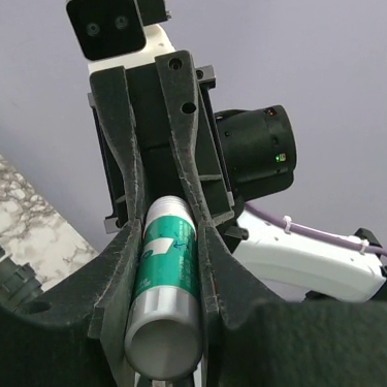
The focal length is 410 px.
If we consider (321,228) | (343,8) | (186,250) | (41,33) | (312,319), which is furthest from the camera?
(321,228)

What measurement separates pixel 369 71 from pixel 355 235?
1.115ft

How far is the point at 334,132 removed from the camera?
28.22 inches

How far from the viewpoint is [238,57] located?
0.686 m

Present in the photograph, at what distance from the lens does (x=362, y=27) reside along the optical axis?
0.644 meters

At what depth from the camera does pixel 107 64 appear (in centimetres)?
25.9

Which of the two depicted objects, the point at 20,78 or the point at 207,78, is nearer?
the point at 207,78

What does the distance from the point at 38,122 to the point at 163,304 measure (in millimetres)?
750

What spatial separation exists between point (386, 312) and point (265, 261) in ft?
1.183

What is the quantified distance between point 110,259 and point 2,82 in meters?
0.761

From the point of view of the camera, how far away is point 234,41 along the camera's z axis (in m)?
0.676

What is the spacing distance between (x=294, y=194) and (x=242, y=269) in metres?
0.693

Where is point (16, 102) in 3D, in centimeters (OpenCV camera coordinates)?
(-33.7, -17.4, 76.0)

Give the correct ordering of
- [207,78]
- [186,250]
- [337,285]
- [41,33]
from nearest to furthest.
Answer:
1. [186,250]
2. [207,78]
3. [337,285]
4. [41,33]

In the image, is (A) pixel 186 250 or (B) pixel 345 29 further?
(B) pixel 345 29

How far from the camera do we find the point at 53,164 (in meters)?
0.799

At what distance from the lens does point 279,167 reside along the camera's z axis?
0.323 m

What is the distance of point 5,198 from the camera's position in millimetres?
701

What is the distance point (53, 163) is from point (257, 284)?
0.771 meters

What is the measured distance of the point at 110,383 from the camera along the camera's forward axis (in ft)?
0.284

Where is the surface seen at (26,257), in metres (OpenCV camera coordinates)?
(-0.274, 0.104, 0.660)

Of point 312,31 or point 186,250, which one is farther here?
point 312,31

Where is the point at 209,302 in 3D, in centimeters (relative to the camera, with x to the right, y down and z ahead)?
(0.3, 2.2, 8.1)
